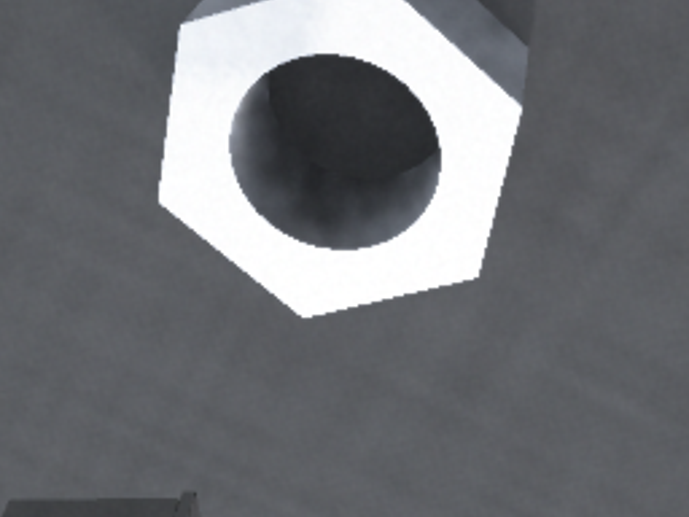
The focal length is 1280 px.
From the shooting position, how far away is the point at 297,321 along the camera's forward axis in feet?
0.501

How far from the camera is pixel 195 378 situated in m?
0.159

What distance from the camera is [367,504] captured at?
6.46 inches

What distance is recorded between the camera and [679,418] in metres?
0.150

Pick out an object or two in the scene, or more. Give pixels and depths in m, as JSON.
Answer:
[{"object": "nut", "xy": [305, 203], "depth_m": 0.134}]

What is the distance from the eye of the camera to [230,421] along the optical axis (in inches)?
6.35

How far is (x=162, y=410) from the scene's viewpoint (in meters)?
0.162

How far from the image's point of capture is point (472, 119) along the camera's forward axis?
0.119 metres
